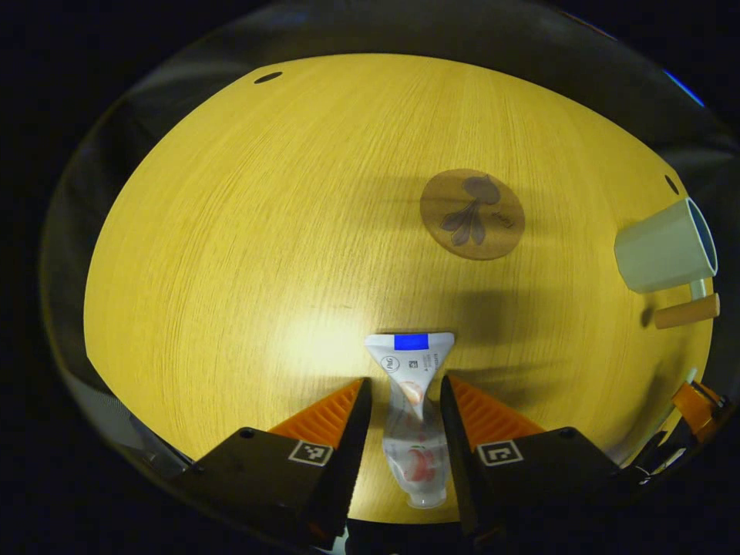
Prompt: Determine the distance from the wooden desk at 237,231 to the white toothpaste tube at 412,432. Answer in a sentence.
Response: It's about 19.2cm.

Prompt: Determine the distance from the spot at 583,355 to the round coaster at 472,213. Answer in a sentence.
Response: It's about 14.8cm.

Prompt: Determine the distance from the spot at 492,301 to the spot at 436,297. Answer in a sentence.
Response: It's about 3.7cm.

